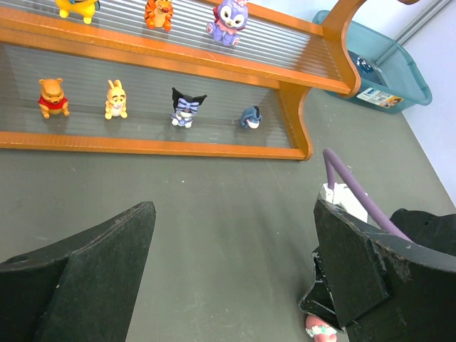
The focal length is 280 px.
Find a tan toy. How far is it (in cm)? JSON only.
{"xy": [116, 103], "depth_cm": 37.0}
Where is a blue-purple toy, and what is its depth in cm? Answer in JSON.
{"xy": [251, 117], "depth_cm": 46.6}
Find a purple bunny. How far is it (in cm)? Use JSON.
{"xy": [231, 13], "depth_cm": 31.4}
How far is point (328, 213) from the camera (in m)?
0.126
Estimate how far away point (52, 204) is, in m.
0.327
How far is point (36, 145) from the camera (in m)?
0.331
